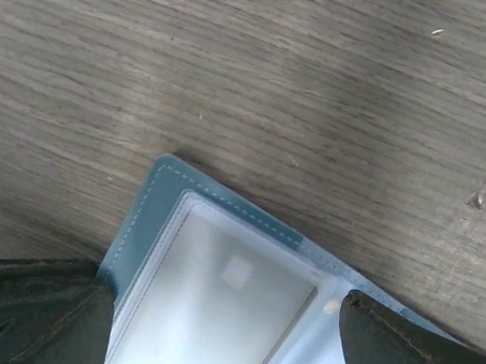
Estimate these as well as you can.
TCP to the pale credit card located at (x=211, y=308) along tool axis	0.3 inches
